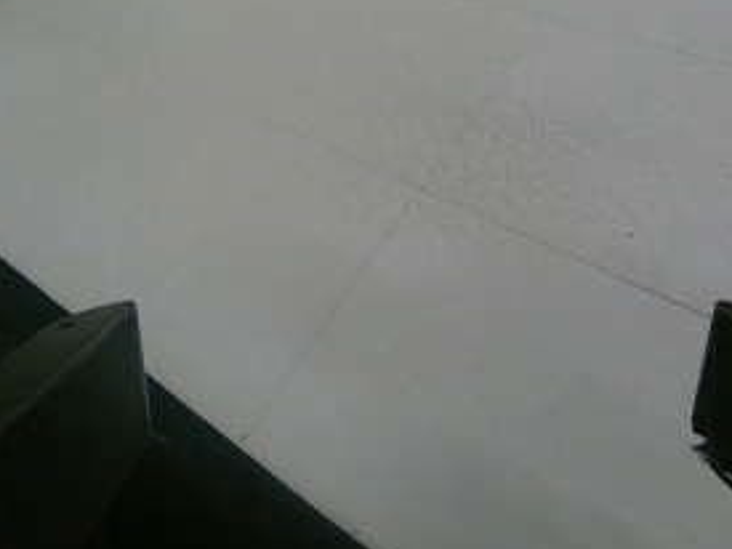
How far is it from point (366,539) over to point (89,238) (millimetres)? Just the number.
Answer:
166
Judging by depth only, is point (102,195) nearer to the viewer than point (416,345)? Answer yes or no.
Answer:
no
If I'm looking through this camera, how far away is point (126,267) (millimetres)? Just the number.
Answer:
229
What's the depth of point (153,547) in this frame (millimetres)? Just the number.
Answer:
180
How far off is point (89,238) from whoever took this picture (millimetres)? Just the number.
Answer:
241
When you look at this picture and think about how far things are from the camera, which would you say is nearer, point (366,539) or point (307,238)?
Answer:
point (366,539)
